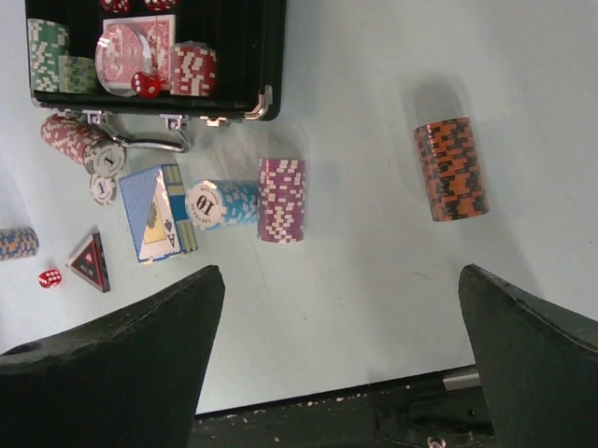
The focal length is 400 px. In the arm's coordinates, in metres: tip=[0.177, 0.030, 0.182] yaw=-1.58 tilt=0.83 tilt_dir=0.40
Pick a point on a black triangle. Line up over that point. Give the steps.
Black triangle: at (88, 261)
Going straight down, the gripper lands at: (434, 216)
Offset right in the picture ≈ -0.398 m
Offset up in the picture ≈ -0.067 m
Picture right, in the arm's axes = (cos(yaw), sin(yaw)) = (cos(-1.58), sin(-1.58)) = (-0.009, -1.000)
Picture up, in the arm's axes = (-sin(yaw), cos(yaw)) = (1.000, -0.009)
Move = offset right × picture right + offset up × picture up = -0.398 × (-0.009, -1.000) + (-0.067) × (1.000, -0.009) = (-0.063, 0.399) m
Target = tip + move = (0.177, 0.030) + (-0.063, 0.399) = (0.114, 0.429) m
Length of the move = √((-0.063)² + 0.399²) = 0.404 m
Lined up before the move (within 0.02 m)? 0.404 ≥ 0.02, so no
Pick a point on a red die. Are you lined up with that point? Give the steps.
Red die: at (146, 83)
Going straight down, the gripper lands at: (434, 216)
Offset right in the picture ≈ -0.248 m
Offset up in the picture ≈ 0.116 m
Picture right, in the arm's axes = (cos(yaw), sin(yaw)) = (cos(-1.58), sin(-1.58)) = (-0.009, -1.000)
Picture up, in the arm's axes = (-sin(yaw), cos(yaw)) = (1.000, -0.009)
Move = offset right × picture right + offset up × picture up = -0.248 × (-0.009, -1.000) + 0.116 × (1.000, -0.009) = (0.118, 0.247) m
Target = tip + move = (0.177, 0.030) + (0.118, 0.247) = (0.295, 0.277) m
Length of the move = √(0.118² + 0.247²) = 0.274 m
Lined up (within 0.02 m)? 0.274 ≥ 0.02, so no
